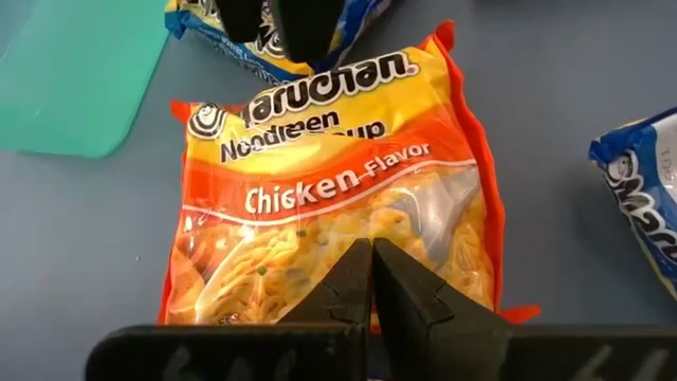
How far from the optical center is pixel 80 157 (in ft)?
0.636

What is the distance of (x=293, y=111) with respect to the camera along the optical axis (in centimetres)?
12.9

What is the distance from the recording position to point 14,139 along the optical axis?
0.185 m

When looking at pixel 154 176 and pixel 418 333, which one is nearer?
pixel 418 333

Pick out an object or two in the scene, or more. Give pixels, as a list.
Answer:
- yellow-and-blue packet [277,44]
- clear window [349,229]

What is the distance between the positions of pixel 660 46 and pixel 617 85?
0.071 feet

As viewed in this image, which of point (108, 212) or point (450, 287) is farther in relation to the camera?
point (108, 212)

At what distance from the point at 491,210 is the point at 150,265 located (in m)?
0.148

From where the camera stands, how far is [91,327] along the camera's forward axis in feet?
0.515

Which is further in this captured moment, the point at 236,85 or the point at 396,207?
the point at 236,85

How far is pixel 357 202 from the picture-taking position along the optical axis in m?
0.109

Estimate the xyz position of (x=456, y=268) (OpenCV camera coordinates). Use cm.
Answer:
(3.4, 2.2, 10.0)

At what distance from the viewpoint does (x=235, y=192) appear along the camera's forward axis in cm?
12.2

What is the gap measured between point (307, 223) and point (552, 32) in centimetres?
12.8

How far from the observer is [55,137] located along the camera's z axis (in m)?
0.179

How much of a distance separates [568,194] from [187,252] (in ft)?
0.448

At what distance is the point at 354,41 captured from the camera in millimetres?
165

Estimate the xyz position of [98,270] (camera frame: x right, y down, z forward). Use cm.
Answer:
(-11.9, 3.7, 16.6)
